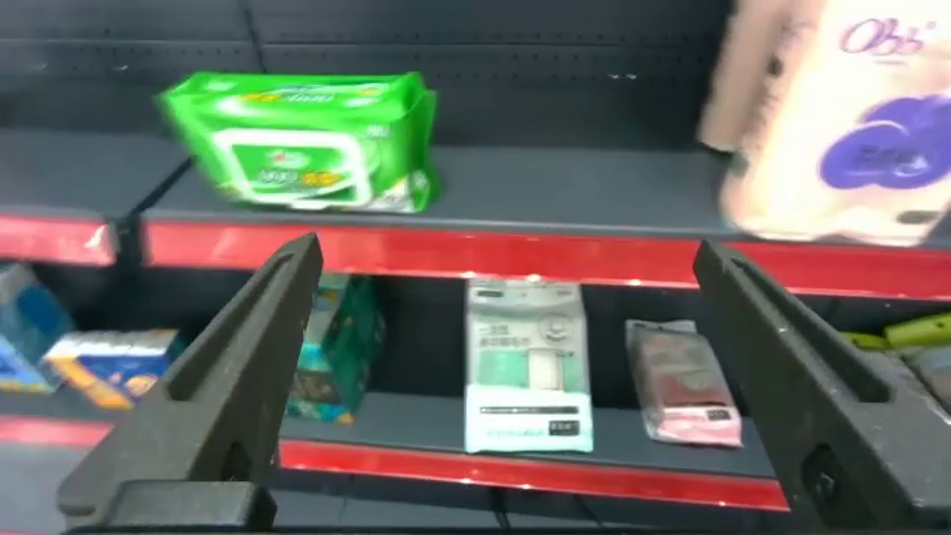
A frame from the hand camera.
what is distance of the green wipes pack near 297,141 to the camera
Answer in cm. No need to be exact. 35
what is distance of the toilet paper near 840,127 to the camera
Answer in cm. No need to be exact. 32
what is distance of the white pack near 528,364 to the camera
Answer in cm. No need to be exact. 66
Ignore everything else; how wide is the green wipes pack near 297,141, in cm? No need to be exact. 10
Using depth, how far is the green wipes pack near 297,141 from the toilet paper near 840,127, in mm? 368
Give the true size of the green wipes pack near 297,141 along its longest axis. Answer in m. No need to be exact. 0.19
